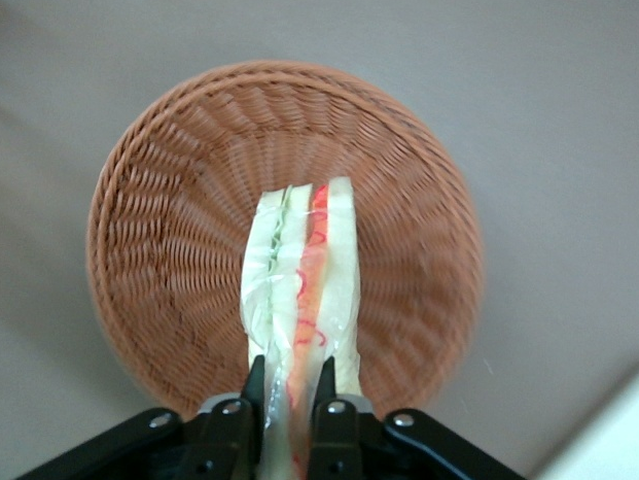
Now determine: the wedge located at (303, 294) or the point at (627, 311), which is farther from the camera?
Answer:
The point at (627, 311).
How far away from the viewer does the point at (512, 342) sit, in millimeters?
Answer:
330 millimeters.
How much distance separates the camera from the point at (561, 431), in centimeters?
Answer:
33.8 centimeters.
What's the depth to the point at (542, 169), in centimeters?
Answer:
30.1 centimeters.
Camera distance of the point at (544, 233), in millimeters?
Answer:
310 millimeters.
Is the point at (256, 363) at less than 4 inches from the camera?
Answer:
Nope.
